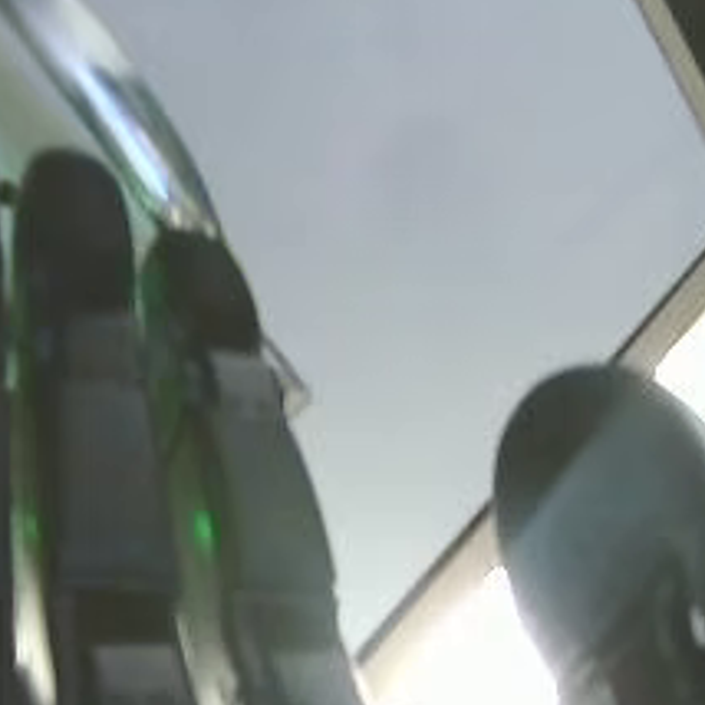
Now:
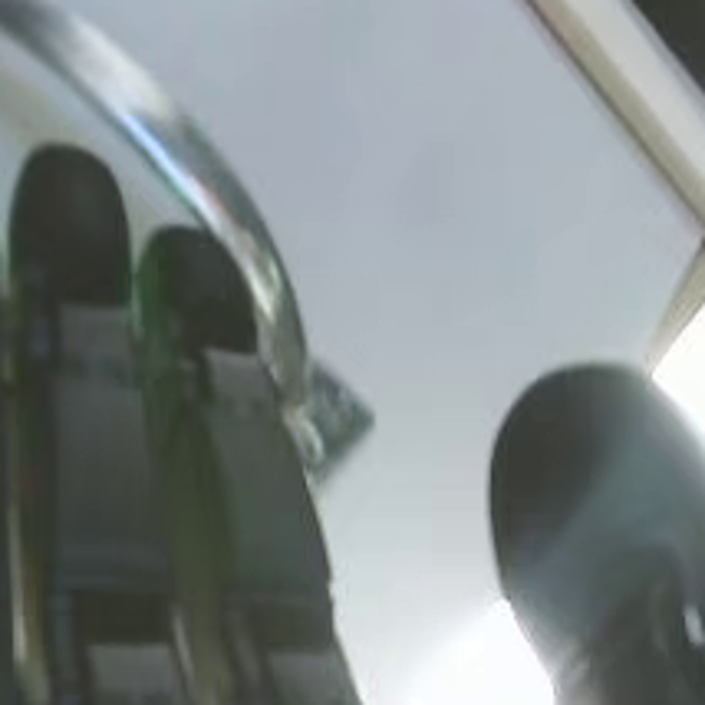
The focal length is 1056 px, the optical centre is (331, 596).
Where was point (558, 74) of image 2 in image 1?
[619, 19]
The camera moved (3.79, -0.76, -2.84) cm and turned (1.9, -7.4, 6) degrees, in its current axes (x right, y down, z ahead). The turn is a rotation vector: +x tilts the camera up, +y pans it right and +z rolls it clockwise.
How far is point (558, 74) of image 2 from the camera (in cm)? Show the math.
In image 1: (619, 19)
Lens distortion: too large to triangulate
Estimated depth ≈ 35.1 cm
